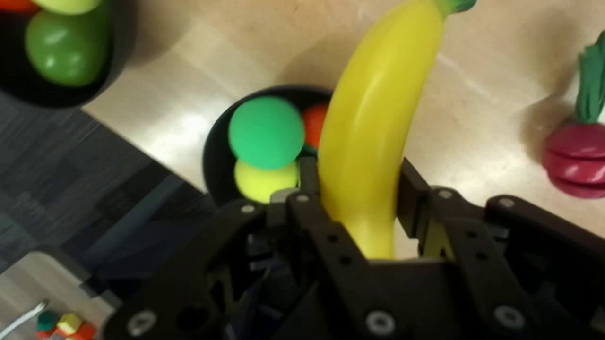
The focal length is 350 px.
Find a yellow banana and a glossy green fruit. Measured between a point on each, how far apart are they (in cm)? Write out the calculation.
Yellow banana: at (373, 128), depth: about 13.8 cm
Glossy green fruit: at (68, 47), depth: about 27.8 cm
Difference in the image plane: about 23.1 cm
Depth difference = 27.8 - 13.8 = 14.0 cm
Straight-line distance = sqrt(difference in the image plane^2 + depth difference^2) = sqrt(23.1^2 + 14.0^2) = 27.0 cm
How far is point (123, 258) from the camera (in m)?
1.337
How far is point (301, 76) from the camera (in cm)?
31.3
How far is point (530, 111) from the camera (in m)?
0.290
